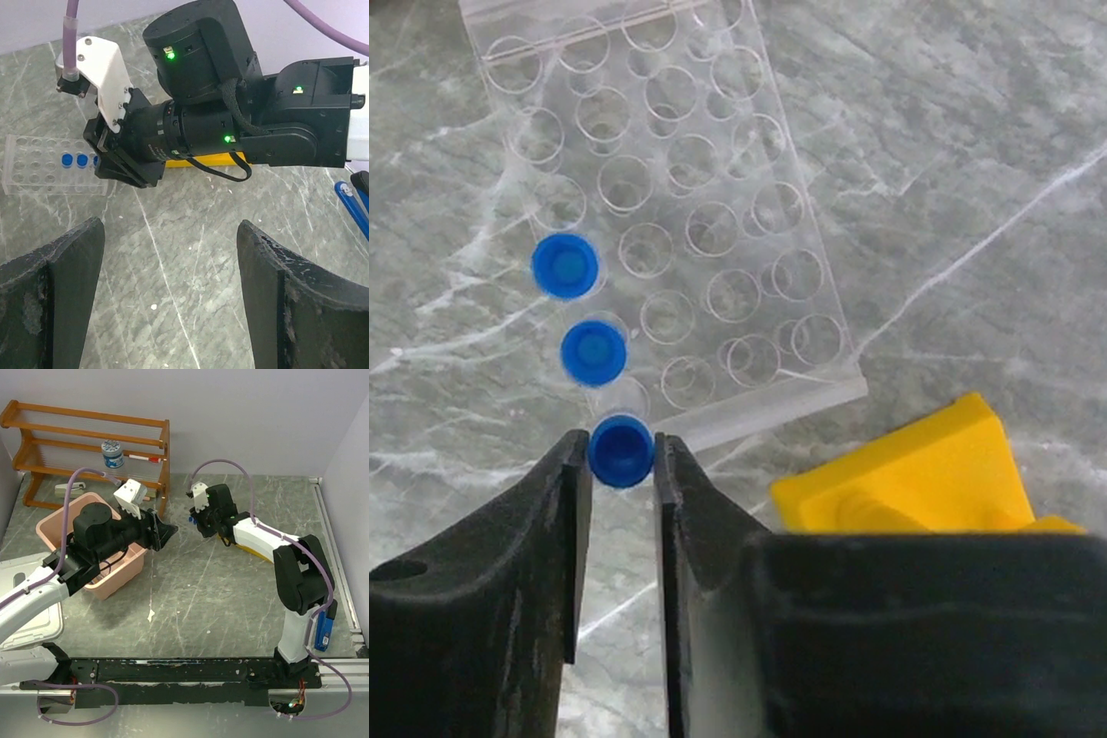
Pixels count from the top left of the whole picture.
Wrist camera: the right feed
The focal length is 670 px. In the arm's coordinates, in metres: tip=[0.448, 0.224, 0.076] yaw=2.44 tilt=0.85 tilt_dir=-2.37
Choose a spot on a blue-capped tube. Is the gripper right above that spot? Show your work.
Blue-capped tube: pixel (619, 446)
Spot straight below the gripper: (622, 449)
Gap right in the image ≈ -0.002 m
Gap up in the image ≈ 0.002 m
Image right, in the arm's axes = (cos(yaw), sin(yaw)) = (cos(2.44), sin(2.44)) = (-0.764, 0.645)
Image up, in the arm's axes = (-sin(yaw), cos(yaw)) = (-0.645, -0.764)
Move = gap right · image right + gap up · image up = -0.002 · (-0.764, 0.645) + 0.002 · (-0.645, -0.764) = (0.000, -0.003) m
Goal = tip + move = (0.448, 0.224) + (0.000, -0.003) = (0.448, 0.221) m
Length of the move = √(0.000² + (-0.003)²) = 0.003 m
Lined up (within 0.02 m)? 0.003 < 0.02, so yes
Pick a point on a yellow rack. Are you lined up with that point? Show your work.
Yellow rack: pixel (907, 469)
Spot straight below the gripper: (622, 449)
Gap right in the image ≈ 0.092 m
Gap up in the image ≈ -0.016 m
Image right, in the arm's axes = (cos(yaw), sin(yaw)) = (cos(2.44), sin(2.44)) = (-0.764, 0.645)
Image up, in the arm's axes = (-sin(yaw), cos(yaw)) = (-0.645, -0.764)
Move = gap right · image right + gap up · image up = 0.092 · (-0.764, 0.645) + (-0.016) · (-0.645, -0.764) = (-0.060, 0.072) m
Goal = tip + move = (0.448, 0.224) + (-0.060, 0.072) = (0.388, 0.296) m
Length of the move = √((-0.060)² + 0.072²) = 0.094 m
Lined up (within 0.02 m)? 0.094 ≥ 0.02, so no
